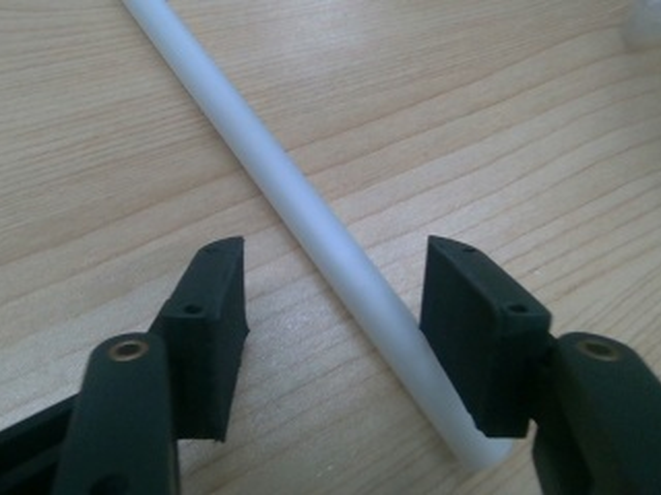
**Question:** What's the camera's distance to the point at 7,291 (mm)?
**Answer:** ~110 millimeters.

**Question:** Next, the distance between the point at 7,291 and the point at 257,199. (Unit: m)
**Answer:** ~0.072 meters.

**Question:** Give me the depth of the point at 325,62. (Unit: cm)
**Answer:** ~16.0 centimeters.

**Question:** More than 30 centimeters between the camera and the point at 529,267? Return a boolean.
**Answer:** False

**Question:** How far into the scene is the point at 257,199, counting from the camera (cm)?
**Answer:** ~13.3 centimeters.

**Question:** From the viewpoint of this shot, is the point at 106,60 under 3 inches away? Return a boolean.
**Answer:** False

